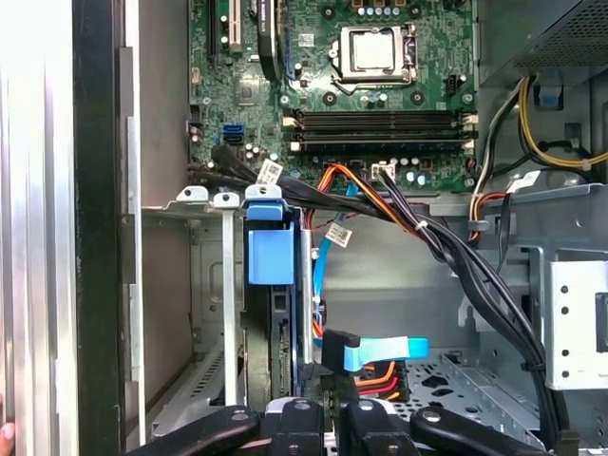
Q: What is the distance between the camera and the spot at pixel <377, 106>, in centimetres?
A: 32.1 centimetres
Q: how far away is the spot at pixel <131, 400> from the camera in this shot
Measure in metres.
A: 0.171 metres
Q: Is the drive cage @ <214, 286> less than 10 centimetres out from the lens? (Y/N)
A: N
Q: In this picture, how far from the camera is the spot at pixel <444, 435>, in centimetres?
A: 9.7 centimetres
